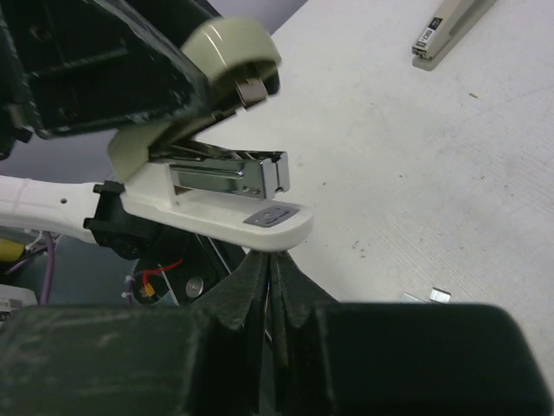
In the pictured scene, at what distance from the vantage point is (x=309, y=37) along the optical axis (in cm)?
59.6

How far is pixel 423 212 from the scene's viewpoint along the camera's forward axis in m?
0.38

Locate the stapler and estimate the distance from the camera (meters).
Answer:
(226, 178), 0.129 meters

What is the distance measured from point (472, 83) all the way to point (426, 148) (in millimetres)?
102

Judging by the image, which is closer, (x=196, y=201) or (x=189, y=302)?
(x=196, y=201)

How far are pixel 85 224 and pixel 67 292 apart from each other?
299 millimetres

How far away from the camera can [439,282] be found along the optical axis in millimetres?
341

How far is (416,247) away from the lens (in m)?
0.37

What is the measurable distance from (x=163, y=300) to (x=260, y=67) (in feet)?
1.49

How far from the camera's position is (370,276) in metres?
0.38

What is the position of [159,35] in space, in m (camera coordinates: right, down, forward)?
(-0.037, -0.055, 0.109)

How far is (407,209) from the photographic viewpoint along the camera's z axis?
0.39 metres

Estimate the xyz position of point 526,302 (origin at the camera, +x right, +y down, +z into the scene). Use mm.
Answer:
(225, 85, 302)

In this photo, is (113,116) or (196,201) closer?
(113,116)

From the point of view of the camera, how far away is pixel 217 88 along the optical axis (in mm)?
112

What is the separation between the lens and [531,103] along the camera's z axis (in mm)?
372

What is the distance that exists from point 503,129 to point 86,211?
0.48m

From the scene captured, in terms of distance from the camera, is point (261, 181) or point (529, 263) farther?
point (529, 263)
